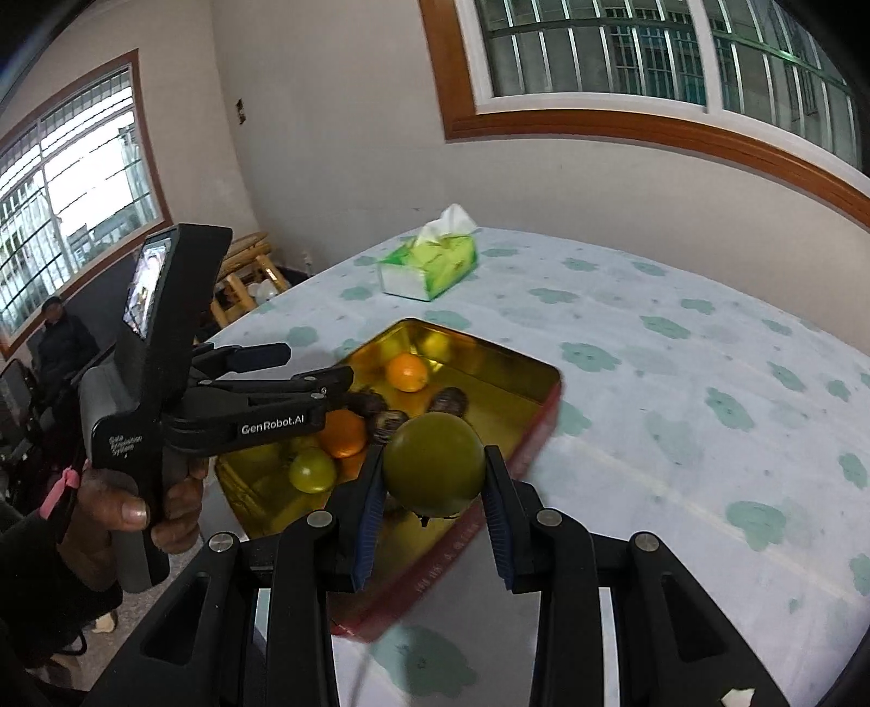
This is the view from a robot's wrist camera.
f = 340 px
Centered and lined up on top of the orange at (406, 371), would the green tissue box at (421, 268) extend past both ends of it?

yes

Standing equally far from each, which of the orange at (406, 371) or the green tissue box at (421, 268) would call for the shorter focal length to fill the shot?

the green tissue box

